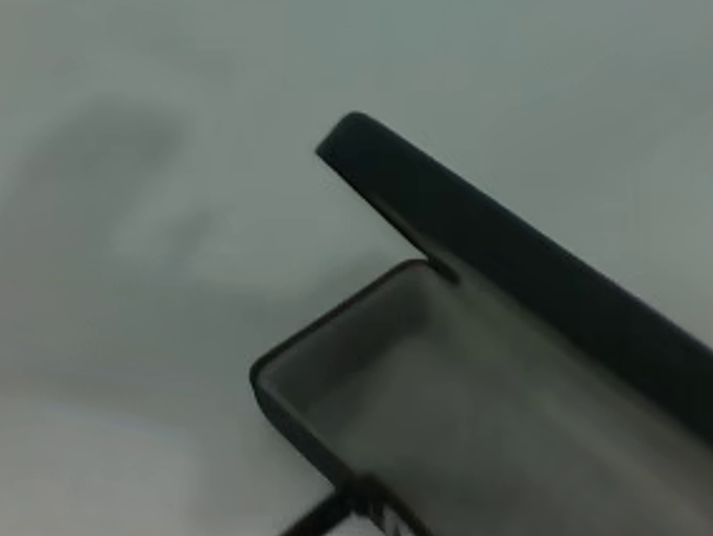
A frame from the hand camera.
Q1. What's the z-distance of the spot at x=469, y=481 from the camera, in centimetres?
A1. 39.0 cm.

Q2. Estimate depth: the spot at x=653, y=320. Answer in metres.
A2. 0.318 m.

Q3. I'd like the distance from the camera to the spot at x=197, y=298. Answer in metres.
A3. 0.460 m.

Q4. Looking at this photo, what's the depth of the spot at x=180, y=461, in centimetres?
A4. 41.8 cm.

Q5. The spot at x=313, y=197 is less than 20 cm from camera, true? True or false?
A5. False.

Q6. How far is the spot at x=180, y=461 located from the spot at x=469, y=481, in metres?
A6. 0.082 m.

